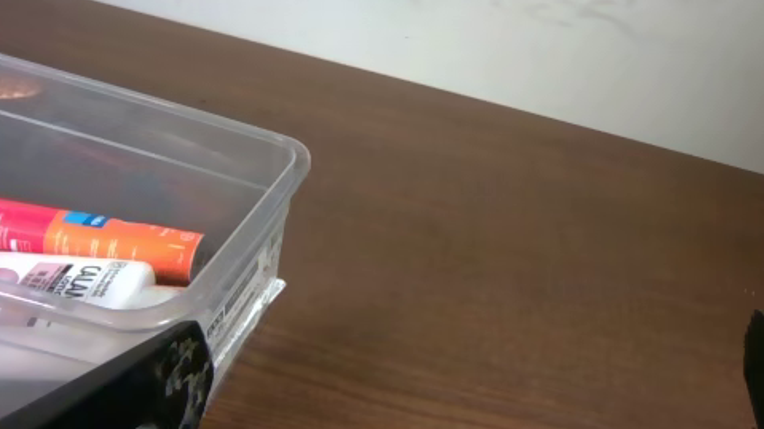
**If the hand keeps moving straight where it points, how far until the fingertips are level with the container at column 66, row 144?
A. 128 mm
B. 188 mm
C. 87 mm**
B

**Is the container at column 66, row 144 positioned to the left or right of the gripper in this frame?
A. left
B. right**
A

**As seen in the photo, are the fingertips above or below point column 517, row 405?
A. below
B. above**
B

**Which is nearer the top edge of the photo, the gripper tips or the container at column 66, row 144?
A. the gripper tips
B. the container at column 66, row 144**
B

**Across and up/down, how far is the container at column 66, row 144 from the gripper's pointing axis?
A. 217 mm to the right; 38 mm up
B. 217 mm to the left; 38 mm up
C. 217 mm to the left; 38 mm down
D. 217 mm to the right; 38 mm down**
C

